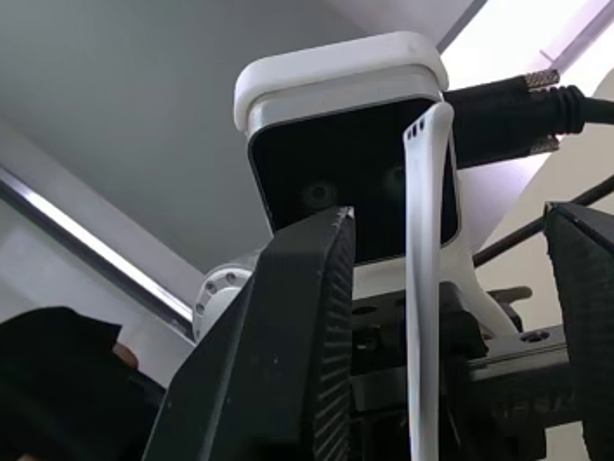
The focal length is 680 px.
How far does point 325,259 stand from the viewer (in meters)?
0.074

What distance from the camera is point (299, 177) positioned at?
0.145 meters

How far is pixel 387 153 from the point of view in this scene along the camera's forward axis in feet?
0.464

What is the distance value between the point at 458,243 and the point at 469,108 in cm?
3.6

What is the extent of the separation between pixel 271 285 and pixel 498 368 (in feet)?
0.255

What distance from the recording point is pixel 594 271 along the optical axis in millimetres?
78

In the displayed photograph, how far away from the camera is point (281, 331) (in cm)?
6.6

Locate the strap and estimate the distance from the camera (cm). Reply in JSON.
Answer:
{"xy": [424, 316], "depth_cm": 11.4}

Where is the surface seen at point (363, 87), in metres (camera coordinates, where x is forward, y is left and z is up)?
(0.136, -0.011, 0.029)

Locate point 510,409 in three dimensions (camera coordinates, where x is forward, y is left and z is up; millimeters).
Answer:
(131, -39, -34)

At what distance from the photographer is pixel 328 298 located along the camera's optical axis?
0.237ft

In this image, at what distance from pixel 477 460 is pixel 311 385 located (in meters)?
0.070

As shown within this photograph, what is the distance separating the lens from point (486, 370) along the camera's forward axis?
0.134m

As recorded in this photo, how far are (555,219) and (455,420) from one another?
0.049 meters

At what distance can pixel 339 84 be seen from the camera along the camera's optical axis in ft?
0.450
